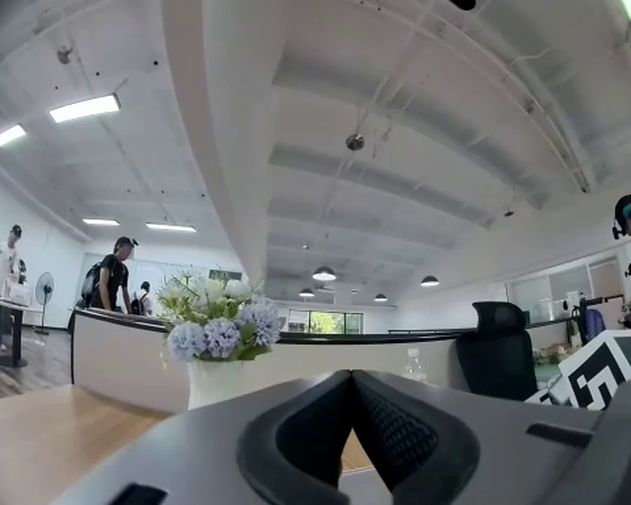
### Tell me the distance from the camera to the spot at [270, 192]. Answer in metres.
3.94 m

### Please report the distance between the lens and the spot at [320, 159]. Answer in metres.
3.30 m

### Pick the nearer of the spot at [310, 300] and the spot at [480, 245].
the spot at [480, 245]

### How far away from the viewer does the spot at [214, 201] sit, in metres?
1.94 m

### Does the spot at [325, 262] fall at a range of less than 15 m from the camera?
yes

